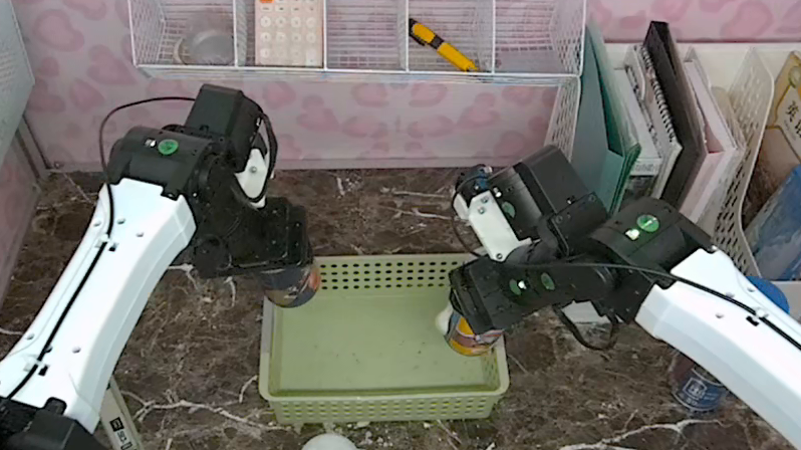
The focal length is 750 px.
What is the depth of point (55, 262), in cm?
111.7
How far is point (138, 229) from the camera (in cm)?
53.7
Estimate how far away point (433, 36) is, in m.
0.995
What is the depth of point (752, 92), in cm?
99.5
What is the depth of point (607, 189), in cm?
85.4
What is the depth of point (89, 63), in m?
1.120
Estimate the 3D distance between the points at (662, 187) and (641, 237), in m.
0.406
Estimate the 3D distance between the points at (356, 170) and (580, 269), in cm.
71.0
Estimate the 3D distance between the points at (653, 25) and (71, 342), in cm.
80.7
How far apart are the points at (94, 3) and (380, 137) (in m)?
0.476
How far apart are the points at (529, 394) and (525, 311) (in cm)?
30.8
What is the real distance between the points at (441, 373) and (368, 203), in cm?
31.4
